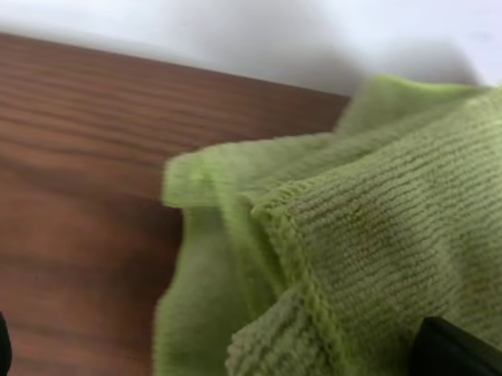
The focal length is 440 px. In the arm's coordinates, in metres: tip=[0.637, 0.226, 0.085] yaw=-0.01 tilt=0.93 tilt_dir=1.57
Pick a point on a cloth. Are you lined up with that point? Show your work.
Cloth: pixel (444, 212)
Going straight down, the gripper lands at: (206, 357)
Gap right in the picture ~ 0.065 m
Gap up in the picture ~ 0.033 m
Picture right, in the arm's axes = (cos(yaw), sin(yaw)) = (cos(-0.01), sin(-0.01)) = (1.000, -0.010)
Picture up, in the arm's axes = (-sin(yaw), cos(yaw)) = (0.010, 1.000)
Move = gap right * picture right + gap up * picture up = 0.065 * (1.000, -0.010) + 0.033 * (0.010, 1.000) = (0.065, 0.032) m
Goal = tip + move = (0.637, 0.226) + (0.065, 0.032) = (0.702, 0.258) m
Length of the move = sqrt(0.065**2 + 0.032**2) = 0.072 m
Lined up (within 0.02 m)? 0.072 >= 0.02, so no
